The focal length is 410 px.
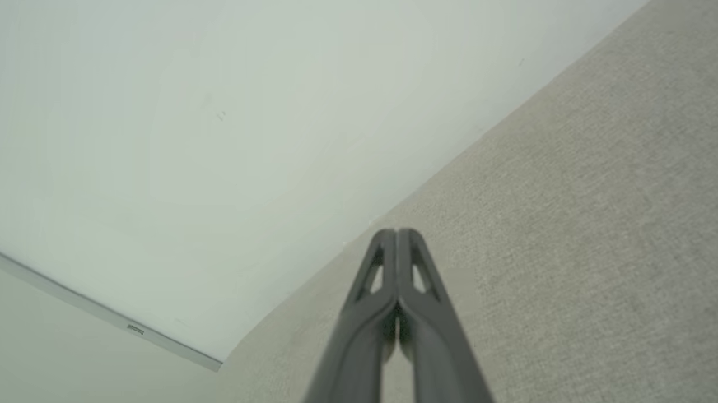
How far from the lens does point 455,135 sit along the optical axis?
0.623m

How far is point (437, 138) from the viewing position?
2.073ft

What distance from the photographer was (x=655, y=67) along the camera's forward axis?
0.269 metres

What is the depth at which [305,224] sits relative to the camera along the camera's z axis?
2.578ft

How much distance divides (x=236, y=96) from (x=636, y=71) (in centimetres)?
55.0

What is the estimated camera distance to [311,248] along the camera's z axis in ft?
2.691

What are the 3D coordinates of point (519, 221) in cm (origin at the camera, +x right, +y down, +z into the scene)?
(11.7, 1.4, 28.3)

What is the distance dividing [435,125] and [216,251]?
0.540 metres

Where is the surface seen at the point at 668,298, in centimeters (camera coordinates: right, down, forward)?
(14.1, 4.5, 16.8)

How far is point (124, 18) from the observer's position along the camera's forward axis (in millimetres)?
619

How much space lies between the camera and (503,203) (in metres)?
0.316

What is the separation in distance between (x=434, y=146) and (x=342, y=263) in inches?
9.67

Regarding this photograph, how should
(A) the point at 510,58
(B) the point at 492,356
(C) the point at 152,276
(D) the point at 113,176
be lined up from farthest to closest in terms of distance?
(C) the point at 152,276, (D) the point at 113,176, (A) the point at 510,58, (B) the point at 492,356

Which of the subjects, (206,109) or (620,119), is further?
(206,109)

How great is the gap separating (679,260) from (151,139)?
0.773m

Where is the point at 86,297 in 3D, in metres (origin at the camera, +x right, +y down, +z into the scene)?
(-0.700, 0.247, 1.062)

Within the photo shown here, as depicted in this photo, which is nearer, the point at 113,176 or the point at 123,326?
the point at 113,176

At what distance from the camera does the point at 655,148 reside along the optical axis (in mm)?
224

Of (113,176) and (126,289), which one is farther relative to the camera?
(126,289)

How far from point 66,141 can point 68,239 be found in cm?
27.9

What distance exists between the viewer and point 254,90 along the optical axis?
644 millimetres

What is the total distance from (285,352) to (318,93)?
1.235 ft

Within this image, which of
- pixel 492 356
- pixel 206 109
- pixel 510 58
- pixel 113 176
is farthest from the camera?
pixel 113 176
